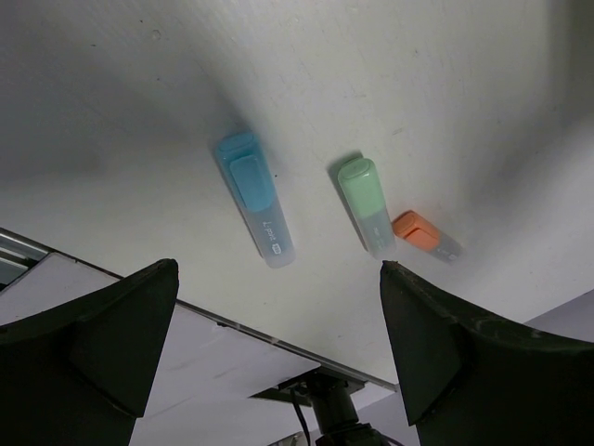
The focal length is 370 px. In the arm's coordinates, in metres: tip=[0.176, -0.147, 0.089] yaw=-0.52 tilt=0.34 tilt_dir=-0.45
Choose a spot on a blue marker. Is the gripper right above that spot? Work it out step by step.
Blue marker: at (252, 195)
Spot straight below the gripper: (239, 170)
Gap right in the image ≈ 0.006 m
Gap up in the image ≈ -0.018 m
Image right, in the arm's axes = (cos(yaw), sin(yaw)) = (cos(-0.52), sin(-0.52)) = (0.868, -0.497)
Image up, in the arm's axes = (-sin(yaw), cos(yaw)) = (0.497, 0.868)
Move = gap right · image right + gap up · image up = 0.006 · (0.868, -0.497) + (-0.018) · (0.497, 0.868) = (-0.004, -0.019) m
Goal = tip + move = (0.176, -0.147) + (-0.004, -0.019) = (0.172, -0.166) m
Length of the move = √((-0.004)² + (-0.019)²) = 0.019 m
Lined up (within 0.02 m)? 0.019 < 0.02, so yes
